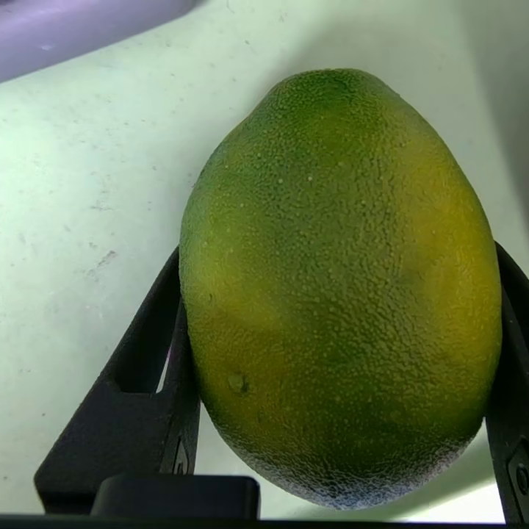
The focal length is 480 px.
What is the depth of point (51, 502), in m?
0.072
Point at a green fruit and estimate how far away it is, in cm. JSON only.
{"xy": [342, 276], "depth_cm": 8.2}
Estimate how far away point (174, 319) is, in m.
0.106
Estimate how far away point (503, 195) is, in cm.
13.9
